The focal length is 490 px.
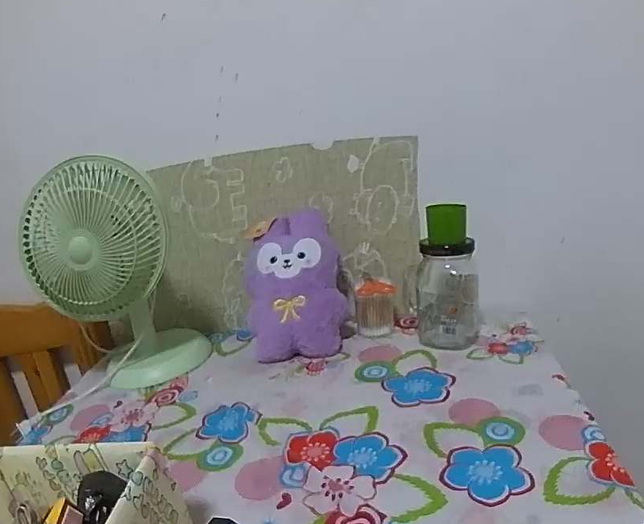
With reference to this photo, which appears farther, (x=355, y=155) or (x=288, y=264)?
(x=355, y=155)

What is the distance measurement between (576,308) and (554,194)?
0.650ft

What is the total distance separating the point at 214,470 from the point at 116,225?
31.7 cm

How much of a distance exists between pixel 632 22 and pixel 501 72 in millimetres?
247

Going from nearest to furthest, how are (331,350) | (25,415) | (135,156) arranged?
1. (331,350)
2. (135,156)
3. (25,415)

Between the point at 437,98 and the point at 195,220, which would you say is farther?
the point at 195,220

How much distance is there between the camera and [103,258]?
57.7 centimetres

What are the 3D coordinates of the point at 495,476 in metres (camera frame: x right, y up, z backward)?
(0.144, -0.179, -0.366)

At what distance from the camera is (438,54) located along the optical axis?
68.5 centimetres

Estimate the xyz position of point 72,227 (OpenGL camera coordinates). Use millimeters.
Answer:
(-317, 61, -566)

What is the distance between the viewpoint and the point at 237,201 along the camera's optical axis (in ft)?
2.545

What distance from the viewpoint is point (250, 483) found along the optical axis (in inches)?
16.17

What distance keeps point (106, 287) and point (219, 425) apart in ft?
0.771

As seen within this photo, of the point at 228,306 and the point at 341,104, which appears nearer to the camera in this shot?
the point at 341,104

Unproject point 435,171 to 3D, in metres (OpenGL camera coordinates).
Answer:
(0.164, 0.140, -0.726)

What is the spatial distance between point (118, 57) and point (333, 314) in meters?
0.579

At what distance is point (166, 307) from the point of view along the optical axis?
0.832 metres

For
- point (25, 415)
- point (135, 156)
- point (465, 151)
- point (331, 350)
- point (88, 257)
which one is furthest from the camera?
point (25, 415)

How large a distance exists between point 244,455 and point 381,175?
45.6 cm

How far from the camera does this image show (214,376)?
2.129ft

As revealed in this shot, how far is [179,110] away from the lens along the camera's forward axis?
75.3 cm

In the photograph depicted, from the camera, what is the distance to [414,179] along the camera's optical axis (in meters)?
0.733

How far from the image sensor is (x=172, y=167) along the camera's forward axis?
777 mm
